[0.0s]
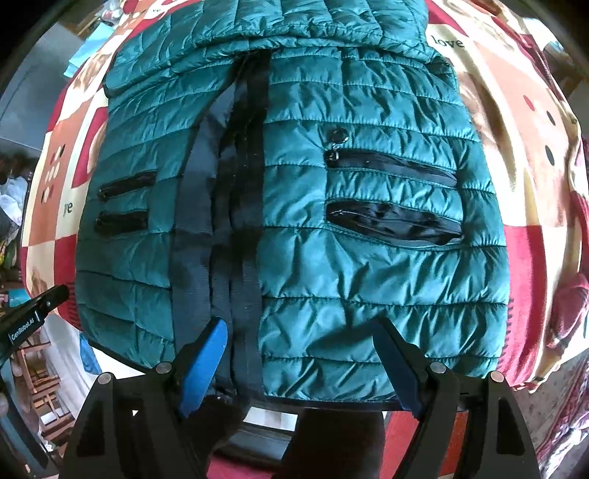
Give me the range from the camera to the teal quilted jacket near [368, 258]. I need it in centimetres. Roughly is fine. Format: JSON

{"estimate_cm": 13}

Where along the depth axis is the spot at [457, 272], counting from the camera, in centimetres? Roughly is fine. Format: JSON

{"estimate_cm": 12}

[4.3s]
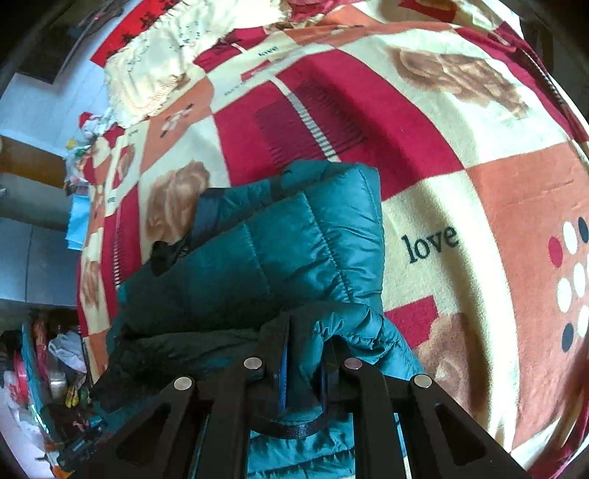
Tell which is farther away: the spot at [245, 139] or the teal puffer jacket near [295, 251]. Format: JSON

{"estimate": "spot at [245, 139]"}

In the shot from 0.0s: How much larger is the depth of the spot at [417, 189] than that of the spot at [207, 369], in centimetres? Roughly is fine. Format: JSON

{"estimate_cm": 5}

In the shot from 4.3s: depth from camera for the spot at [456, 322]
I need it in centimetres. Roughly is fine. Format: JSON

{"estimate_cm": 17}

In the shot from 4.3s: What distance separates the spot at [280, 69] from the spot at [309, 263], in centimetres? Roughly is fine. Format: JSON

{"estimate_cm": 37}

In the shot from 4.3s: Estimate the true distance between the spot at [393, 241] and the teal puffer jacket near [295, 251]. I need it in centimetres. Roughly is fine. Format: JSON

{"estimate_cm": 10}

